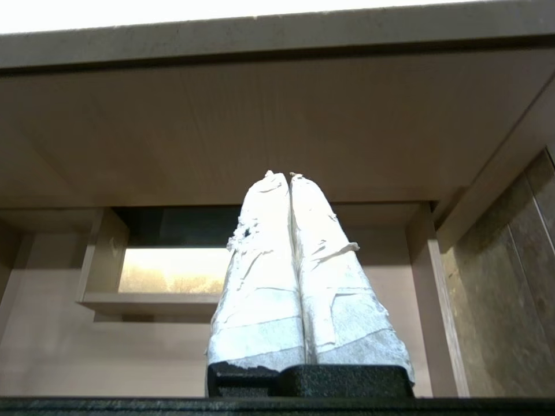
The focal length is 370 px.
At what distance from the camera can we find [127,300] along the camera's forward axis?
0.646 m

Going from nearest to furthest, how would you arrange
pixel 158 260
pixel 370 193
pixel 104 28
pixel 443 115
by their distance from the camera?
pixel 104 28
pixel 443 115
pixel 370 193
pixel 158 260

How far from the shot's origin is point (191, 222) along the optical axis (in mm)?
875

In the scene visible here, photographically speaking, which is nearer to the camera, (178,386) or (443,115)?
(443,115)

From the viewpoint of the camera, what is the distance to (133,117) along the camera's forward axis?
45.3cm

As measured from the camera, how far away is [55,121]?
45.7 cm

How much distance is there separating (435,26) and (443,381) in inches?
21.50

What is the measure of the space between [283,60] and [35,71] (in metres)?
0.271

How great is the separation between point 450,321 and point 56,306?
760 mm

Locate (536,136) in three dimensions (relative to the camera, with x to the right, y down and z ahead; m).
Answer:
(0.336, -0.094, 0.501)

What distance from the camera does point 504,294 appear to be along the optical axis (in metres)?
0.656

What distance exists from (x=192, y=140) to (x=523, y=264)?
21.23 inches

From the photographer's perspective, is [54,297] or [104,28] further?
[54,297]

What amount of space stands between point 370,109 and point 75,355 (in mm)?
705

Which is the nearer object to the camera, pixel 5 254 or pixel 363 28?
pixel 363 28

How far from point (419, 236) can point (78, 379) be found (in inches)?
27.91

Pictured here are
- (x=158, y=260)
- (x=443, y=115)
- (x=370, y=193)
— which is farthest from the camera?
(x=158, y=260)

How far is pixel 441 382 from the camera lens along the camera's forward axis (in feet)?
2.075

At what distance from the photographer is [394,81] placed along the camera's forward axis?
41.0 cm

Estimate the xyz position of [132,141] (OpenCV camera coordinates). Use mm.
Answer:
(-200, -91, 498)

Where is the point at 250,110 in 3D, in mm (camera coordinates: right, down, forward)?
(-33, -117, 447)

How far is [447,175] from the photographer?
0.575m

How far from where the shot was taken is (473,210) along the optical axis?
0.674m
